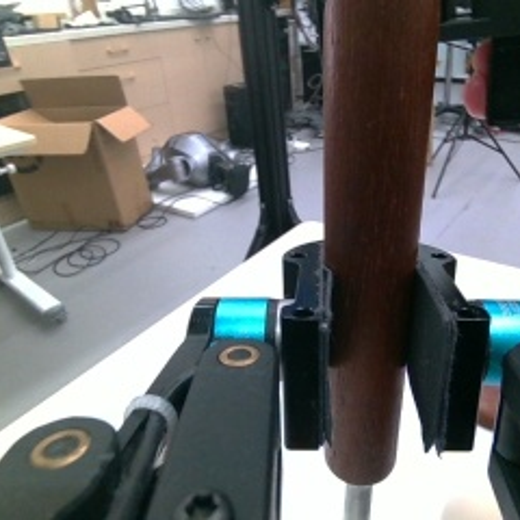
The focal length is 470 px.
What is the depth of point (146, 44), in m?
2.794
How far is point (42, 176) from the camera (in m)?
2.145
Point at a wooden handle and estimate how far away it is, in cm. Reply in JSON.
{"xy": [380, 31], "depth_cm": 7.7}
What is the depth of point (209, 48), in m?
3.197
